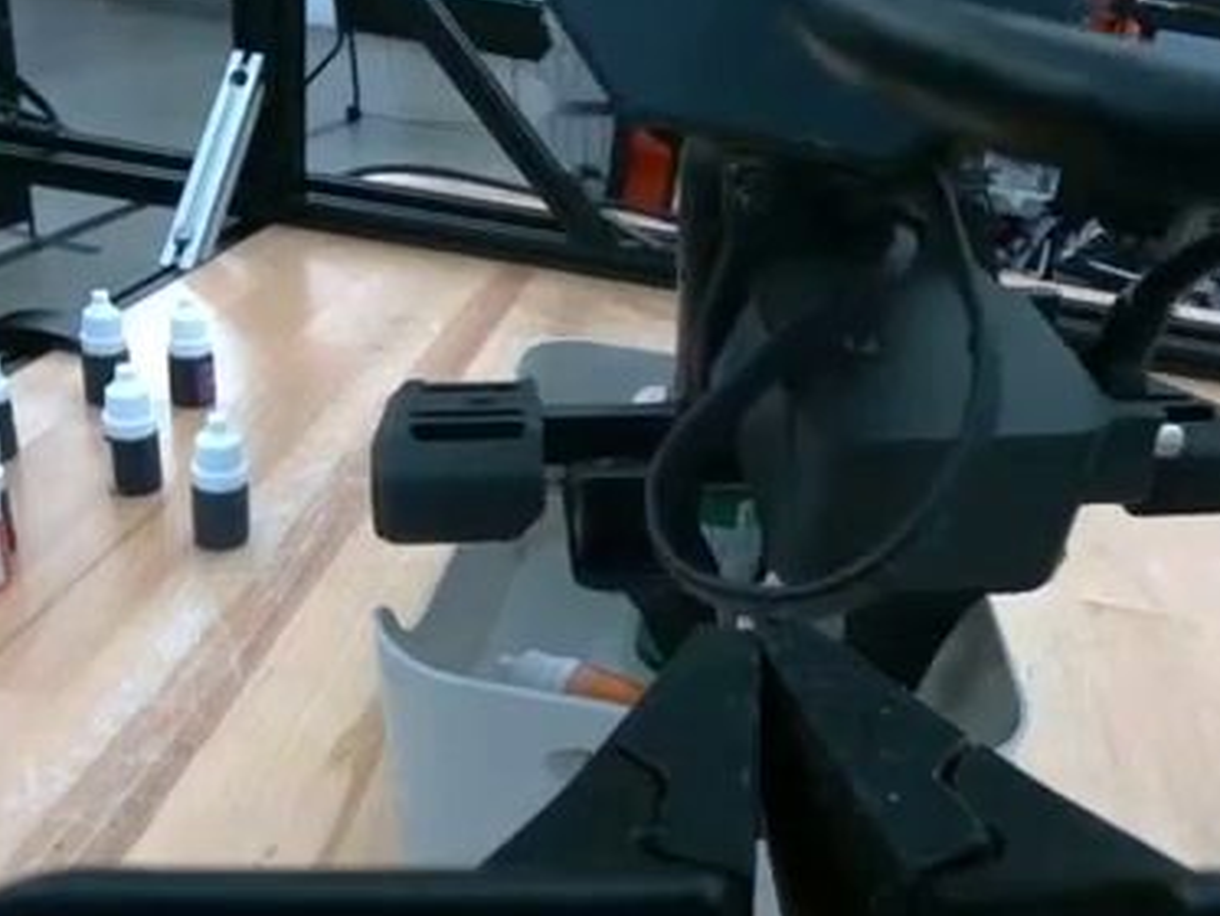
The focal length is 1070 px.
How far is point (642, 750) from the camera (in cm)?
7.5
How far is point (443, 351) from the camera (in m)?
0.561
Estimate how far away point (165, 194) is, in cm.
69.9
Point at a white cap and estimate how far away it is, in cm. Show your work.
Pixel: (220, 446)
Edges: (220, 410), (220, 492)
Span in the image = 492 - 410 = 82 px
True span ≈ 2.8 cm
Depth = focal length * true span / span in the image = 1070 * 2.8 / 82 = 36.5 cm
